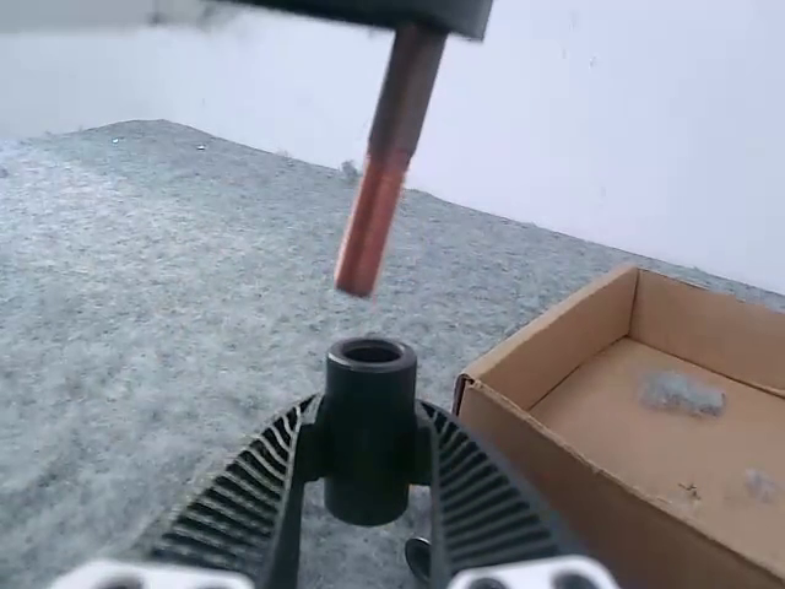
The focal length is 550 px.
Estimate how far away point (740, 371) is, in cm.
26.1
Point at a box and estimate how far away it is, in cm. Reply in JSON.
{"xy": [671, 491], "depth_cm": 20.1}
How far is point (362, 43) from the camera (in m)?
0.475
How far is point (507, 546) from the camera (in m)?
0.080
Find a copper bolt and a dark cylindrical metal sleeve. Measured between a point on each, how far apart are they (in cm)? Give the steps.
Copper bolt: pixel (418, 48), depth ≈ 9.4 cm
Dark cylindrical metal sleeve: pixel (369, 422), depth ≈ 10.8 cm
Offset across the image ≈ 6.7 cm
Depth offset = 10.8 − 9.4 = 1.4 cm
Total distance = √(offset across the image² + depth offset²) = √(6.7² + 1.4²) = 6.8 cm
